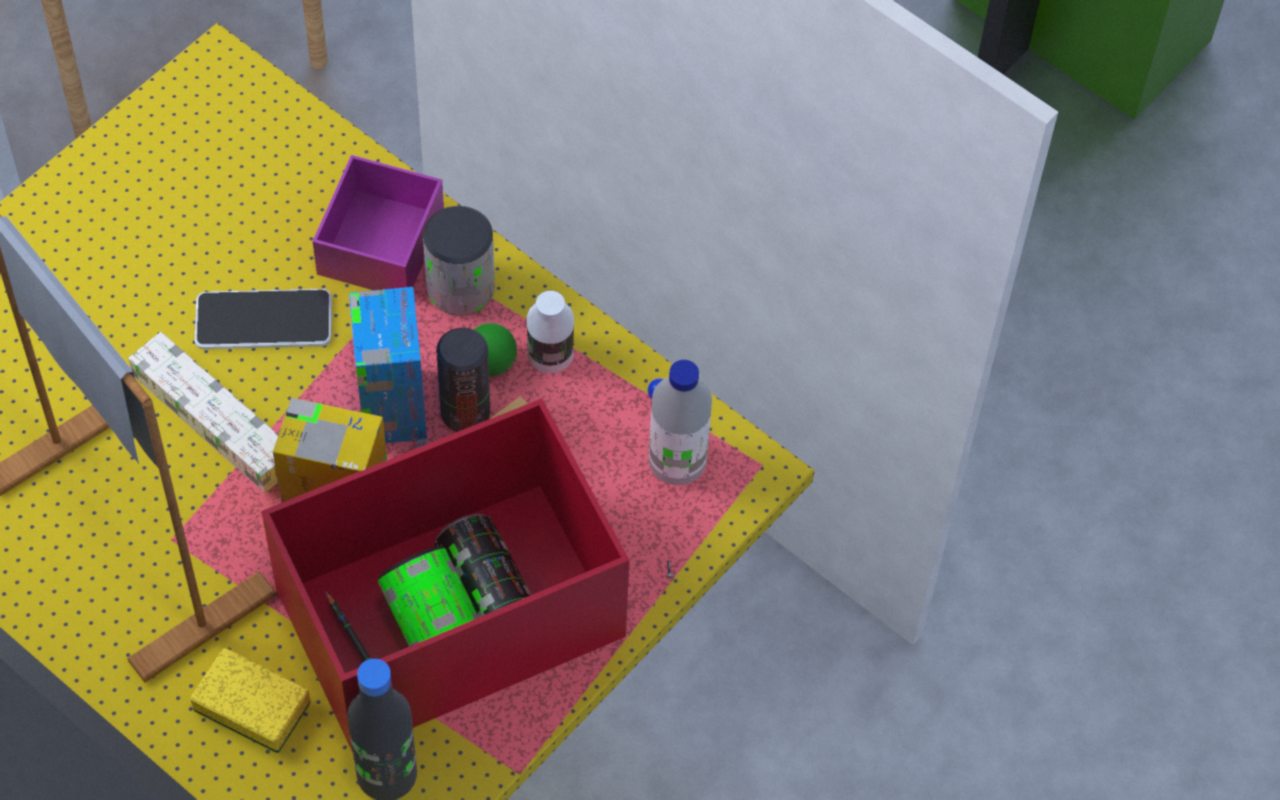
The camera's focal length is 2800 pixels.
Is the surface at (373, 67) further back in the scene than the sponge seen at (250, 700)?
=> Yes.
Is the surface at (892, 697) further back in the scene than the can seen at (463, 378)?
=> Yes.
I'd like to know the distance between the bottle seen at (550, 333) and the sponge seen at (250, 700). (Unit: centimetres) Round it. Number only.
=> 50
